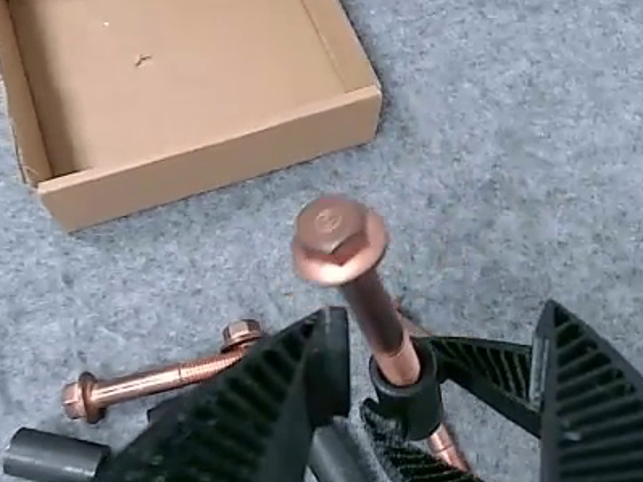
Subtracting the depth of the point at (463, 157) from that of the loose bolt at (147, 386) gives -6.0 cm.
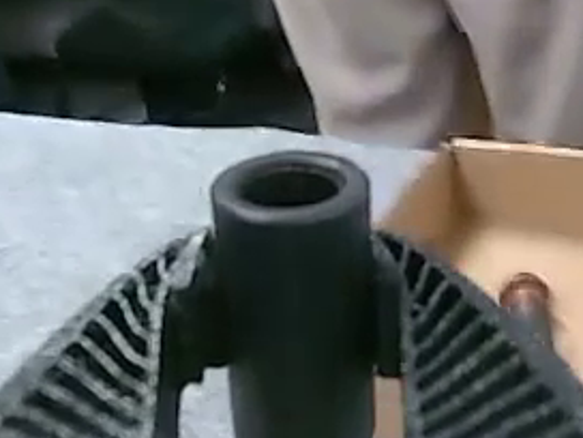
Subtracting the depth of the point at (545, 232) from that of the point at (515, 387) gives -31.6 cm.
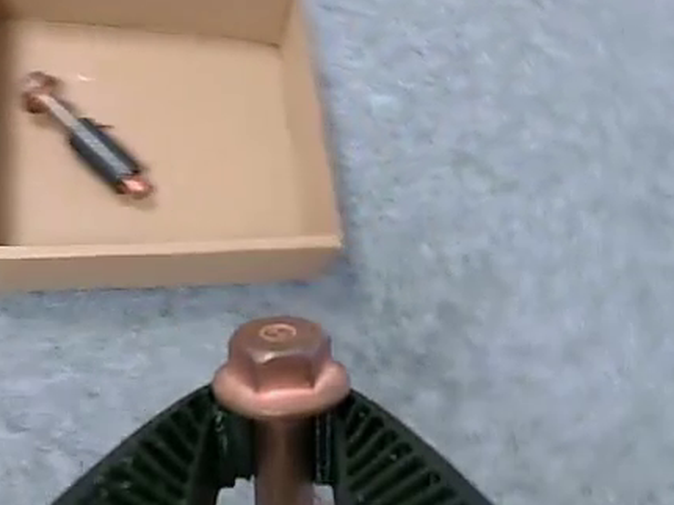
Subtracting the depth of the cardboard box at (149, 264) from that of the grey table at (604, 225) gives 12.2 cm.
